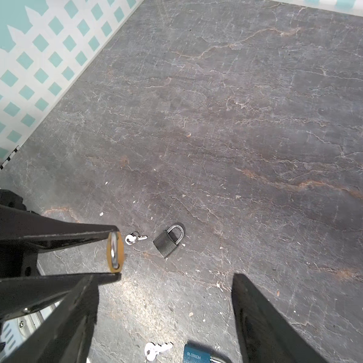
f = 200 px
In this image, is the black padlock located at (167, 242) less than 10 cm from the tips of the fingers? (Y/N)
N
